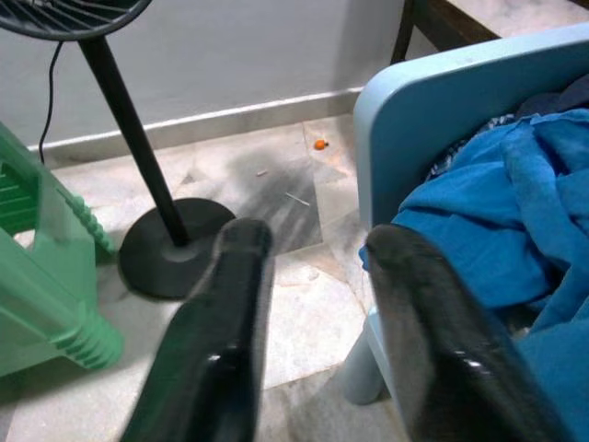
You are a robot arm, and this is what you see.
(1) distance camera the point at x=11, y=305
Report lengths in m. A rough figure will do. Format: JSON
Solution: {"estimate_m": 0.55}
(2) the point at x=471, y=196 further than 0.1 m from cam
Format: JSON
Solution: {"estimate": true}
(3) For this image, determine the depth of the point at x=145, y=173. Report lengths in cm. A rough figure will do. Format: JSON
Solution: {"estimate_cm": 71}
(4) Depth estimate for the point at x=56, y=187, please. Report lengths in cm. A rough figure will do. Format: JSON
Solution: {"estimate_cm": 74}
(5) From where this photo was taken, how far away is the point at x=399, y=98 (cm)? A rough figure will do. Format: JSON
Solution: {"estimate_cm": 28}
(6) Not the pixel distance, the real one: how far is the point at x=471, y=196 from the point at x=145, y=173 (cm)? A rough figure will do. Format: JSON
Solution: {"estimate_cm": 64}
